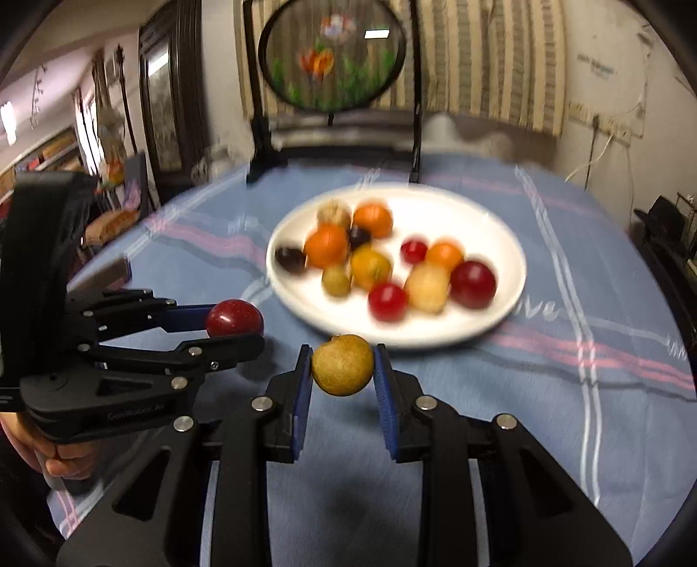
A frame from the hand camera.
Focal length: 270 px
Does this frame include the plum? Yes
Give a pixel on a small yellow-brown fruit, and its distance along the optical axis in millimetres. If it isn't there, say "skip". [342, 364], 106 millimeters
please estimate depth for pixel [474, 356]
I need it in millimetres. Roughly 179 millimeters
